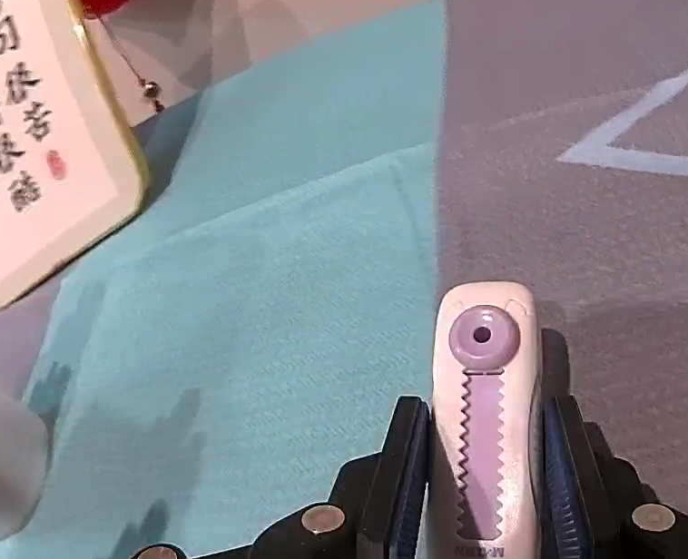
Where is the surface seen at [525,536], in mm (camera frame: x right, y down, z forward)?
(34, 52, 100)

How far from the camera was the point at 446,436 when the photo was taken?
112 millimetres

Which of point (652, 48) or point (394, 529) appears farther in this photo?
point (652, 48)

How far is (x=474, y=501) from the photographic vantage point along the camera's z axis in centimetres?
10.6

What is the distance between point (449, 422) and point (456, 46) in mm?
235

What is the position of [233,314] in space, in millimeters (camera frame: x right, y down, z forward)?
(-45, 14, 223)

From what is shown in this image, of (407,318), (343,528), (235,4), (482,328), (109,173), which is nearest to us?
(343,528)

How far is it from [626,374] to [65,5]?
13.98 inches

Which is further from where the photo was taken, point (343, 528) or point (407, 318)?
point (407, 318)

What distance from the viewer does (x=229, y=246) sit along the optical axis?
0.257 metres

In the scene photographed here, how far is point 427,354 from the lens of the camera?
16.5 cm

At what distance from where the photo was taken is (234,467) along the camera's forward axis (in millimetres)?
175

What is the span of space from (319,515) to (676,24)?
0.254m

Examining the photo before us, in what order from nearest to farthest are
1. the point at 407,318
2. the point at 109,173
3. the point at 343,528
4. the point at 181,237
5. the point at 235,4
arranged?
the point at 343,528, the point at 407,318, the point at 181,237, the point at 109,173, the point at 235,4

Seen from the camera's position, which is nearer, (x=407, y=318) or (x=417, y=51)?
(x=407, y=318)

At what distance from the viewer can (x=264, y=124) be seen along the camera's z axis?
0.328 metres

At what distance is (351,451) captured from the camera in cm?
15.7

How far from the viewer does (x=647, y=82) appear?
0.191 meters

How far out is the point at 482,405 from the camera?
11.3 centimetres

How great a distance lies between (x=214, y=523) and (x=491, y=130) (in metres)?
0.180

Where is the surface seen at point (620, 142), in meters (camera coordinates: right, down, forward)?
(0.097, -0.050, 0.178)

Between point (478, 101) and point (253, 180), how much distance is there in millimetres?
121

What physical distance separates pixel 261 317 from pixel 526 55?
17.2cm
